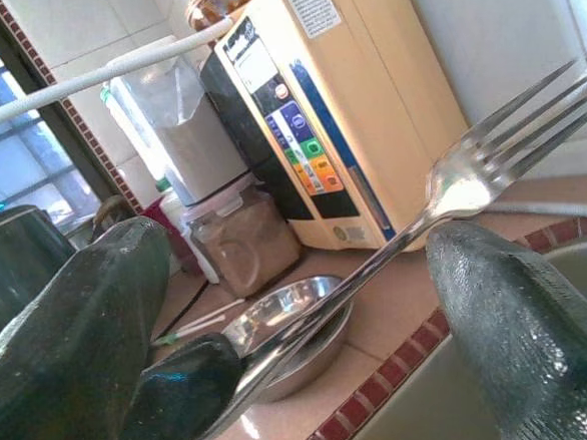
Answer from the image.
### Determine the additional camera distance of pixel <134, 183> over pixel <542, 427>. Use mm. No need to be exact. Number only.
867

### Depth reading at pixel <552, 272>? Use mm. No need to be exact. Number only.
70

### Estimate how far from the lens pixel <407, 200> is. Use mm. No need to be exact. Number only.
376

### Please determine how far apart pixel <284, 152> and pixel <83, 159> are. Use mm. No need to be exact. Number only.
664

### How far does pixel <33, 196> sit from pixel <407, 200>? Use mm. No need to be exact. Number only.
930

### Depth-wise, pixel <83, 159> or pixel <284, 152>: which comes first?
pixel <284, 152>

